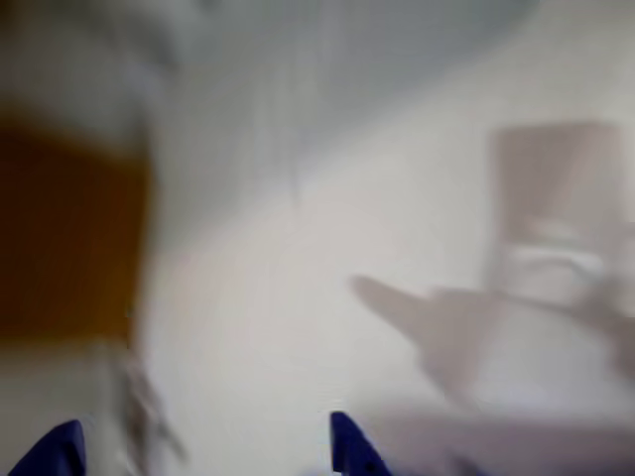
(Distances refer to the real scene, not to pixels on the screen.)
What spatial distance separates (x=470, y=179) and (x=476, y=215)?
0.045 ft

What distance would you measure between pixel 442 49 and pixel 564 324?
0.107 meters

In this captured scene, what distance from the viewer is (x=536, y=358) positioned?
0.115m

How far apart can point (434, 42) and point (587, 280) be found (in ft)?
0.334

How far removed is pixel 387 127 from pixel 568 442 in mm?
133

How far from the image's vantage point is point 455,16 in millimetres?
131

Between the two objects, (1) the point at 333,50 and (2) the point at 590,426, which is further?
(1) the point at 333,50

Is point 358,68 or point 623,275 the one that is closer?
point 623,275

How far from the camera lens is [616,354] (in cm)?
10.1

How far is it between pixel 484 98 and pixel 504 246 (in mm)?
54

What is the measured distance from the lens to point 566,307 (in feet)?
0.361

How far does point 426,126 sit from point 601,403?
0.364 ft

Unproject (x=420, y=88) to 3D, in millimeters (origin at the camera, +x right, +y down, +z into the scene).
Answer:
(43, -63, 142)

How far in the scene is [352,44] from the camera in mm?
163

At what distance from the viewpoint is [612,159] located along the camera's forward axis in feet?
0.335

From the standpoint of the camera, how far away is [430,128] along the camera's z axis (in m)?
0.138

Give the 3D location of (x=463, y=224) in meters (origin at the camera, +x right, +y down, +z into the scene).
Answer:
(0.056, -0.007, 0.131)

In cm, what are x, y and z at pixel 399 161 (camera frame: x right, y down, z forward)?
(3.6, -3.5, 14.9)

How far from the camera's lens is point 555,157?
0.112 m

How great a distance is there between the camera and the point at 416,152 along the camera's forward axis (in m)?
0.144

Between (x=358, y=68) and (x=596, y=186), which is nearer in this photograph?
(x=596, y=186)
